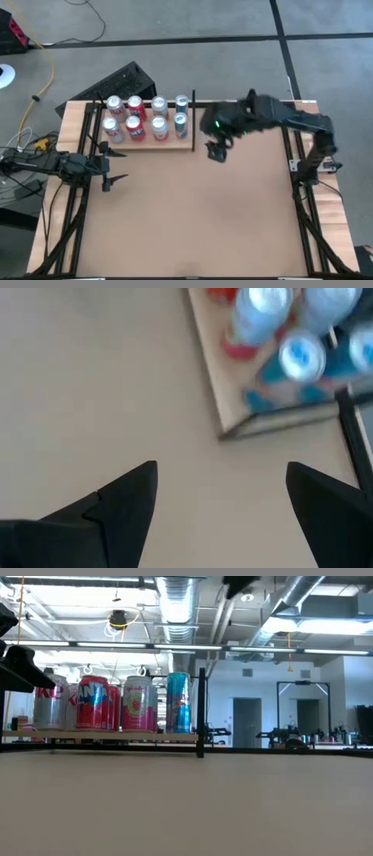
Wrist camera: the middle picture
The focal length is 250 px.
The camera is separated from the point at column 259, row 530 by 15.3 inches.
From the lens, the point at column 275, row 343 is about 15.8 inches away.
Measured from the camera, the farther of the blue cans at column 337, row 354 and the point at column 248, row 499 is the point at column 248, row 499.
